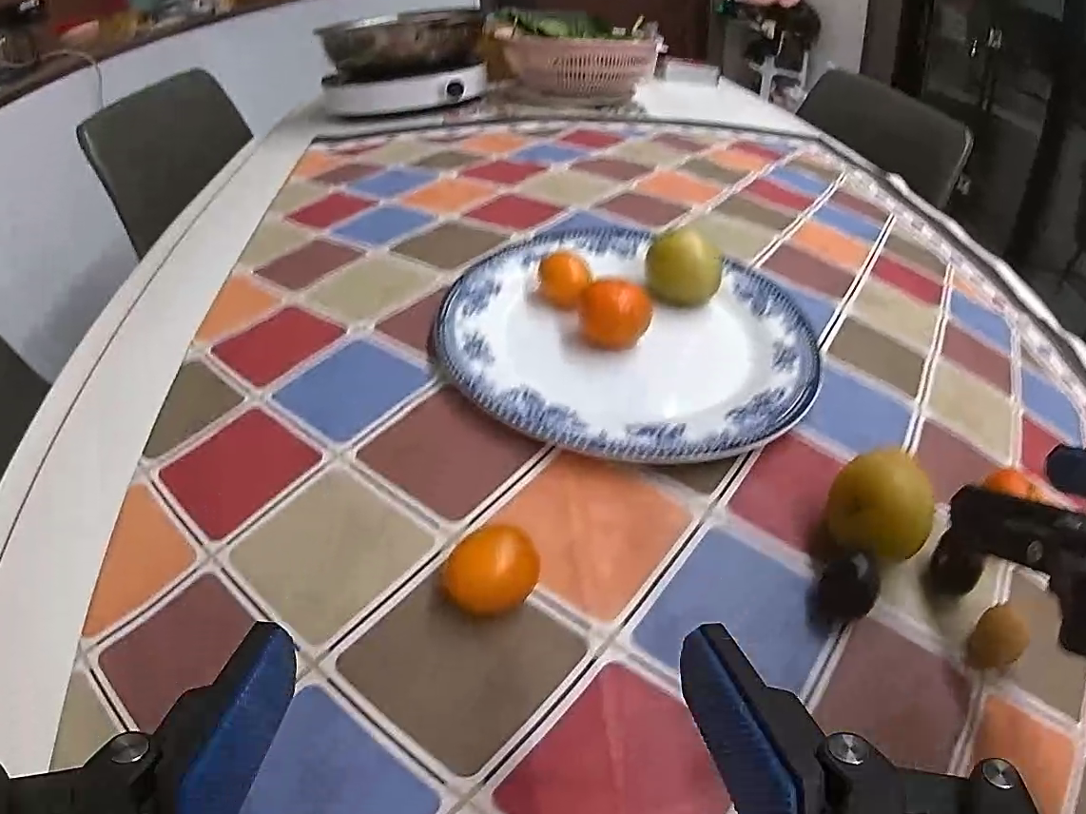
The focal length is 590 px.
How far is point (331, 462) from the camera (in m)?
0.27
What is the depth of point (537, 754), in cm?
17.7
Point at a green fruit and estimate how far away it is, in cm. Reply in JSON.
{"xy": [682, 261], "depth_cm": 31.5}
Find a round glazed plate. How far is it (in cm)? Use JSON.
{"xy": [724, 377], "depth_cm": 29.1}
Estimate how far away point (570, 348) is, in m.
0.31
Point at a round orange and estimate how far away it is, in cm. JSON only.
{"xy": [492, 570], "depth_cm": 19.9}
